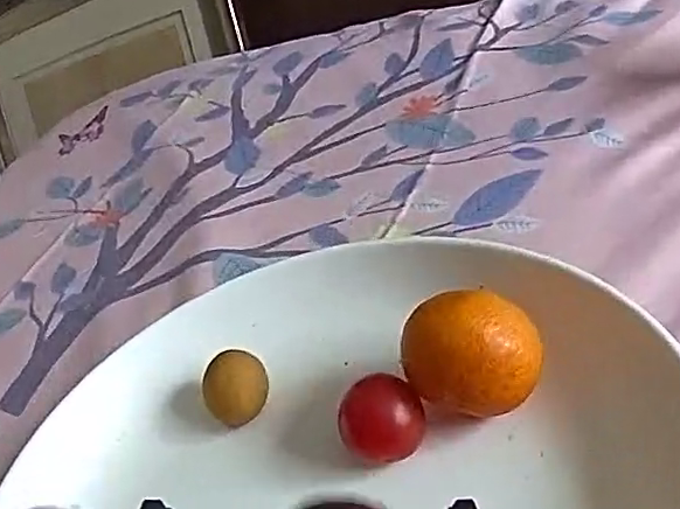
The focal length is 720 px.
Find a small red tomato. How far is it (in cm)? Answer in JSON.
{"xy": [381, 415], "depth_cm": 23.6}
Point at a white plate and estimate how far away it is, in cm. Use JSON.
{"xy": [609, 488], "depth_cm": 20.5}
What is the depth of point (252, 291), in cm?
30.4
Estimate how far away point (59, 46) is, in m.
1.273
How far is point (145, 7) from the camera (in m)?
1.183
